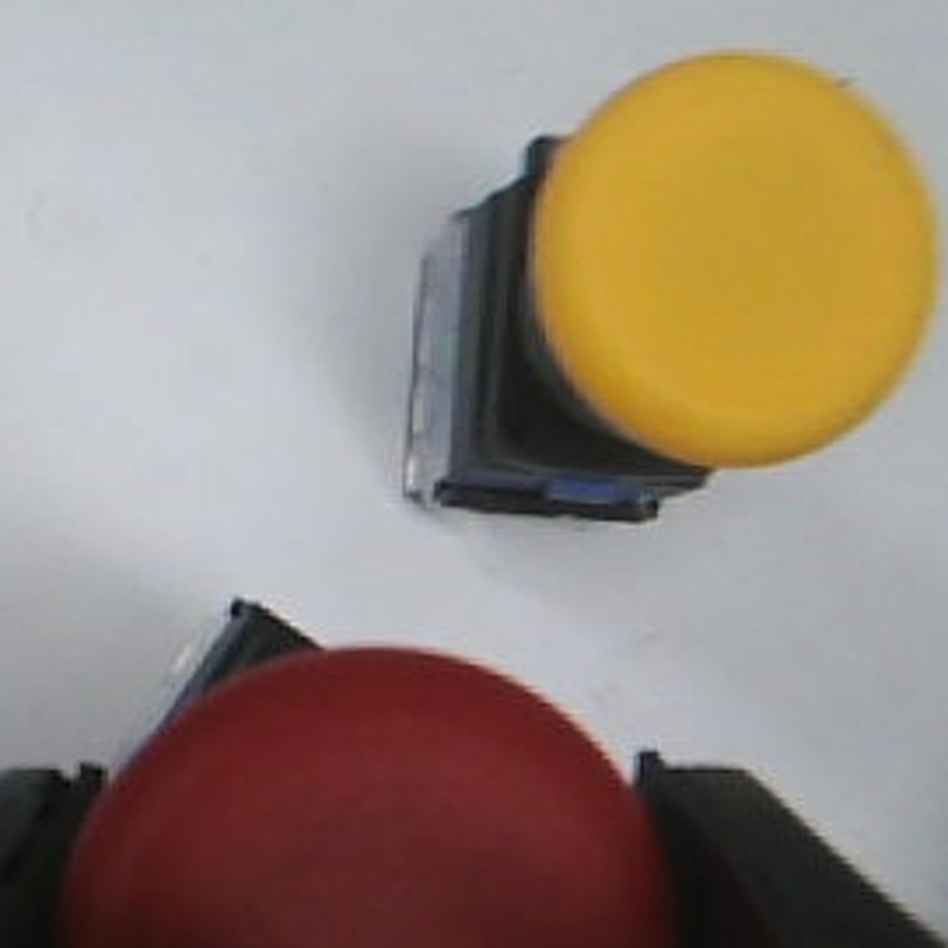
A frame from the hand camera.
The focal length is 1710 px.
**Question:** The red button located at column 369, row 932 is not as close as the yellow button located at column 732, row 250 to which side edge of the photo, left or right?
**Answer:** Right

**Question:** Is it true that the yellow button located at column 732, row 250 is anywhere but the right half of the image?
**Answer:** No

